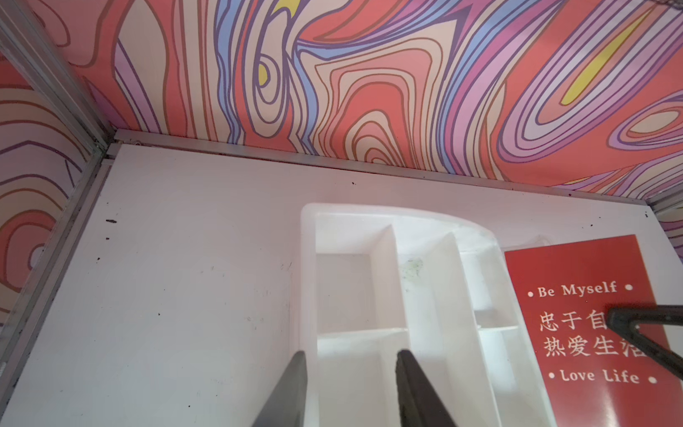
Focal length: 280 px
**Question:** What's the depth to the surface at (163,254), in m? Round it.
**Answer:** 0.40 meters

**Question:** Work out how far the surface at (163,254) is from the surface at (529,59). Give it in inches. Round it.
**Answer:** 23 inches

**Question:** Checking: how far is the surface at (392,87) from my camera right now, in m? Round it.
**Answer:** 0.42 meters

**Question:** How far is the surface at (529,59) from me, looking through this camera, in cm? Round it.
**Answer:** 38 centimeters

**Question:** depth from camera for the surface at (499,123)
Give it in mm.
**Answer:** 481 millimeters

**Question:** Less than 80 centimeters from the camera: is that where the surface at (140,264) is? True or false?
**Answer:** true

